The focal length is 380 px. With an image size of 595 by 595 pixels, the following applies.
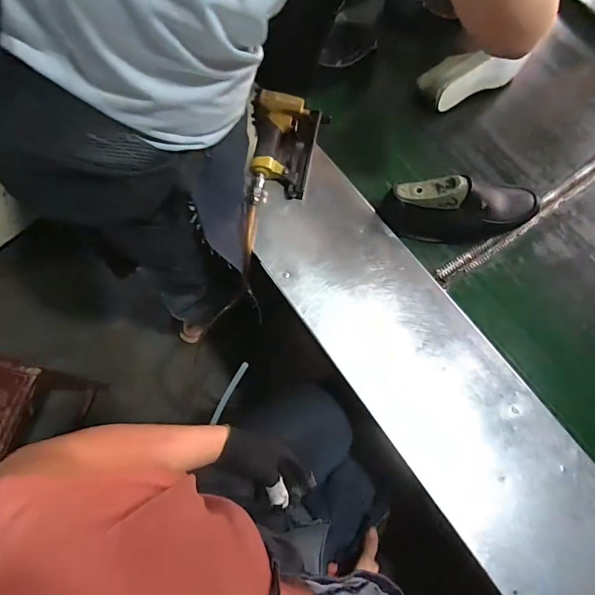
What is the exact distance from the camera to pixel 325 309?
1.984 feet

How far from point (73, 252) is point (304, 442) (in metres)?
1.069

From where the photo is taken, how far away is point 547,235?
699mm

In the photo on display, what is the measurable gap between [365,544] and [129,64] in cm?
67.6

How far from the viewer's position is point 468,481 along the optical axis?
54.2cm

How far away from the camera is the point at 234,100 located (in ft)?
1.417

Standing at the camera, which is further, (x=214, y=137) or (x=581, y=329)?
(x=581, y=329)

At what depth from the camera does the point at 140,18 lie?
1.013 ft

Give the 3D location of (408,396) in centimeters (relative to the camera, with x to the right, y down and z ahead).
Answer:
(16.9, 15.1, 57.6)

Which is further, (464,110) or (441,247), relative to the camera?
(464,110)

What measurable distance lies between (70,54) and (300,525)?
66.7 centimetres

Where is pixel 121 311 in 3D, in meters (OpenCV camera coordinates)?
(-0.592, 0.046, 1.279)

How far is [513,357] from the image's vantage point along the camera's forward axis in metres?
0.619

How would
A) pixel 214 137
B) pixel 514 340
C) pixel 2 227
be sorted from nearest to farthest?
pixel 214 137, pixel 514 340, pixel 2 227

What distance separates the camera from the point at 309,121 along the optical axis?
695 mm

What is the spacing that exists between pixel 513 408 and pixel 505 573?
0.213 metres

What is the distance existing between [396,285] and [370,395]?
17.9 cm

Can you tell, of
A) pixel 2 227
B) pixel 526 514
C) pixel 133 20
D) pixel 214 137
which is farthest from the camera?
pixel 2 227

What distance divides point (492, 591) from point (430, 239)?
51.9 centimetres

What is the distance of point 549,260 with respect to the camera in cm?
68.1

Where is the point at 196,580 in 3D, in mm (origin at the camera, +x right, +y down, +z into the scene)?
(-54, 151, 203)

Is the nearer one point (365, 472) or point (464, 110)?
point (365, 472)

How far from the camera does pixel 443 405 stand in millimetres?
575
